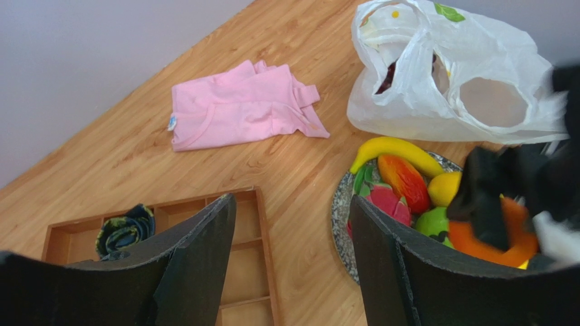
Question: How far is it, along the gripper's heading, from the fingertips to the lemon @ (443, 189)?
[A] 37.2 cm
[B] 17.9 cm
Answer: [B]

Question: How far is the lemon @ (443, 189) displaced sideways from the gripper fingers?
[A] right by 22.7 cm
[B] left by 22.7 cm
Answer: [A]

